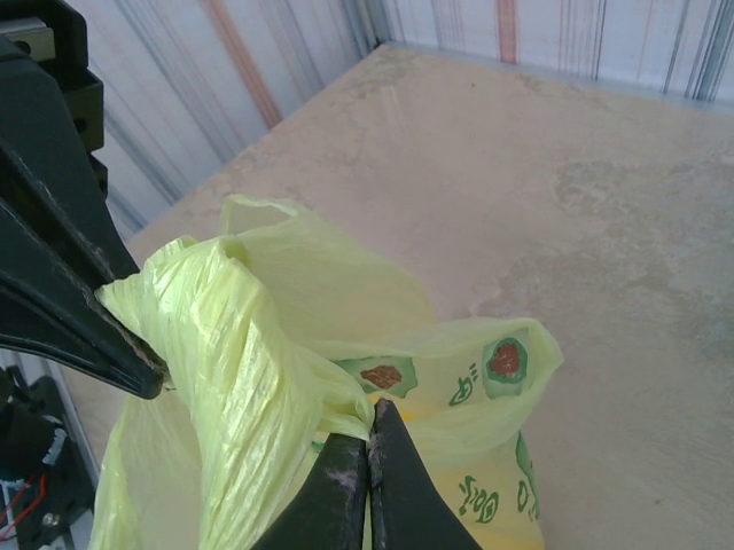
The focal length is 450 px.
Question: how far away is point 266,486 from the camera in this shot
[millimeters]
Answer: 78 mm or so.

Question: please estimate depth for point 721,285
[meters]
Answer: Maybe 0.367 m.

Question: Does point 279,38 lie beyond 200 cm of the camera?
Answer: nope

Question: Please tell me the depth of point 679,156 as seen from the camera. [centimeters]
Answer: 46.1 cm, roughly.

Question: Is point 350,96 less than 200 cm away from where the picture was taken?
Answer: yep

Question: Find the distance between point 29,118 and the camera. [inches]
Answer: Somewhere near 4.1 in.

